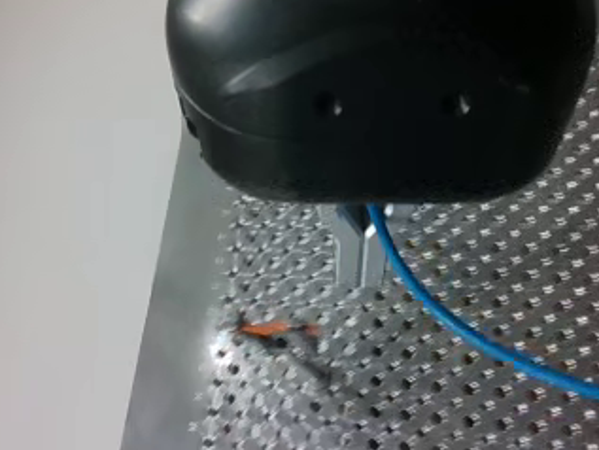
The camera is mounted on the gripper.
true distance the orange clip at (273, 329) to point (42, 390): 17.4cm
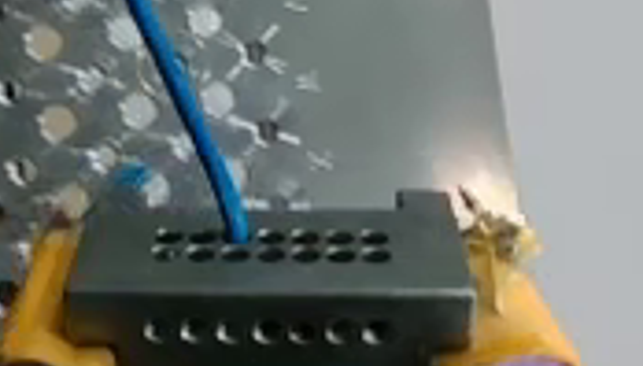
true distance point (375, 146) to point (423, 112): 1.5cm
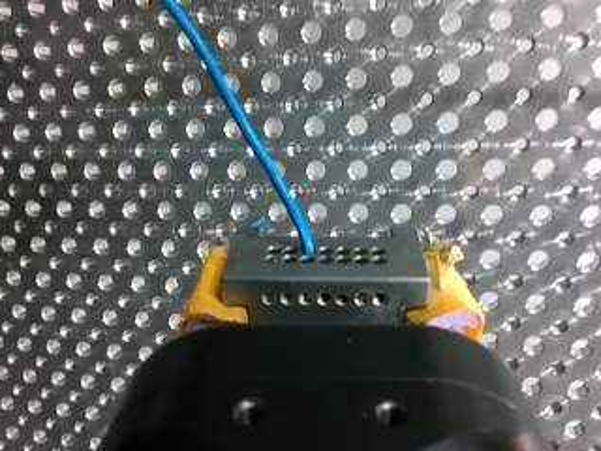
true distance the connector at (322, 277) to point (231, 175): 16.7cm
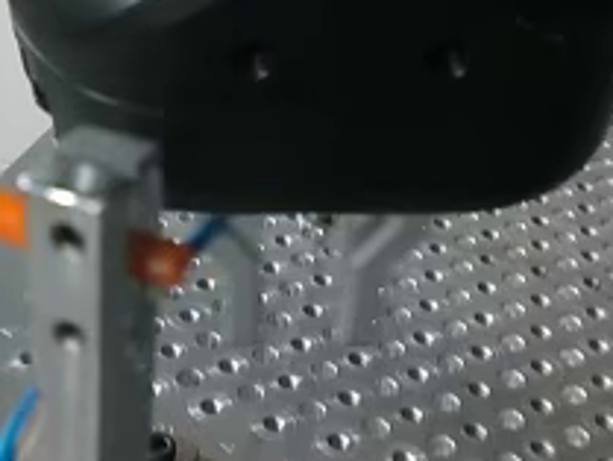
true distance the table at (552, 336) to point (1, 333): 19.2cm
